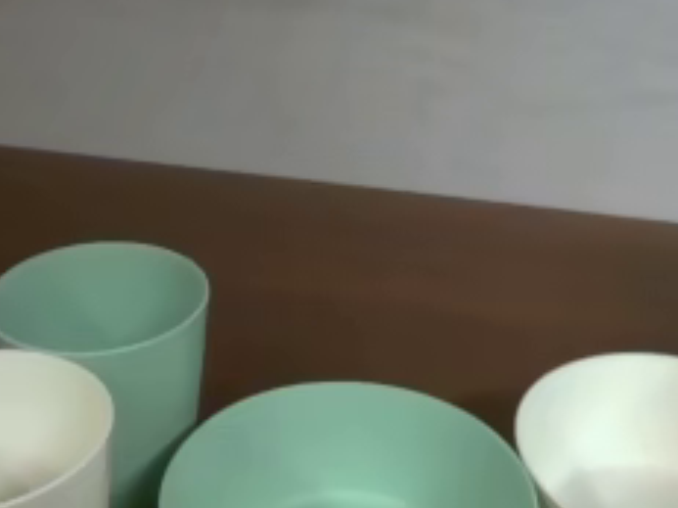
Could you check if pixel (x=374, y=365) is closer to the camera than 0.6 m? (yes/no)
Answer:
yes
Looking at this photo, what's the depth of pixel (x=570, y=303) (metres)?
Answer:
~0.515 m
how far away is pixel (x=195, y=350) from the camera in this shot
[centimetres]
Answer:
~34.5 cm
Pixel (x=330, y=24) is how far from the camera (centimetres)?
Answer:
~60.8 cm
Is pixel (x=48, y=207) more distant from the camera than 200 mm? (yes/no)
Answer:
yes
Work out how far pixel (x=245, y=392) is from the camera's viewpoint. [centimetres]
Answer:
~43.6 cm
